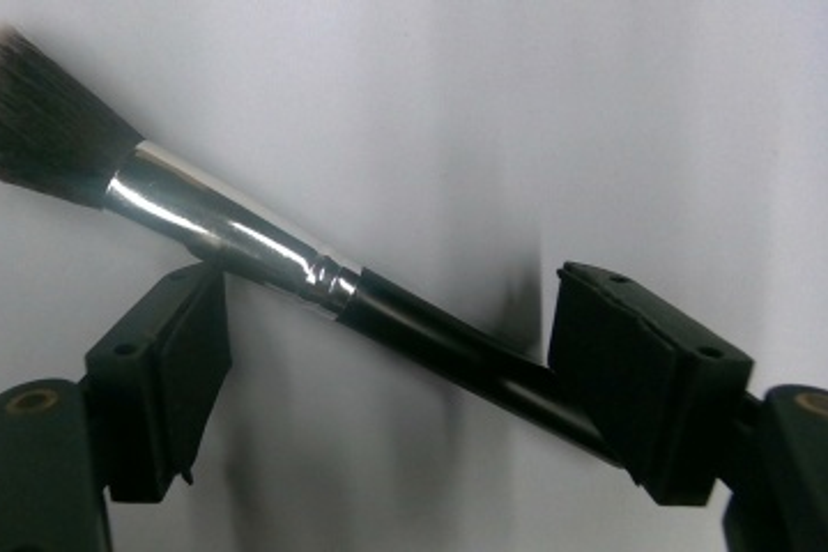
Measured from the camera, the makeup brush is 84 millimeters away.
In real life, the silver ferrule is about 47 millimeters long.
The distance between the lens and the silver ferrule is 88 millimeters.
